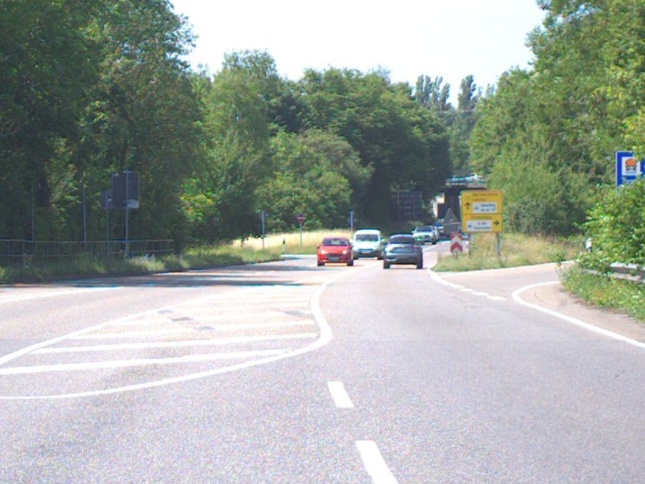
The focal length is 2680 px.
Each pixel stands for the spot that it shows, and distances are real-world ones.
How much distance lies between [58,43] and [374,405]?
59.8 m

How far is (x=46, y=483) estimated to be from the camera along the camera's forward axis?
1445 centimetres

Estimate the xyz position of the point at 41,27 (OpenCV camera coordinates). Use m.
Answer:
(-8.14, -6.19, 77.28)

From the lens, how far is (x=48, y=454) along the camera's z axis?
1608 cm

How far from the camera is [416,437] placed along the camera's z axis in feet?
57.5

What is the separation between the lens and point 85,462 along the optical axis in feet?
51.1

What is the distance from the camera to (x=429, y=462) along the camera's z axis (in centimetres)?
1577

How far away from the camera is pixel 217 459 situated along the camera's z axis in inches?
628

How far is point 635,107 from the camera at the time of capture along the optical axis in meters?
63.1

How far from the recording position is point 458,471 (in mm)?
15252

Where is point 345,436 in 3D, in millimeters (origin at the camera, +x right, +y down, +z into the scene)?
(149, 1261, 17523)

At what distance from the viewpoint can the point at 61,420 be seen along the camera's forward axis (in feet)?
61.0

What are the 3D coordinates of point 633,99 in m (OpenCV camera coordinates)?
(7.28, -3.31, 63.28)
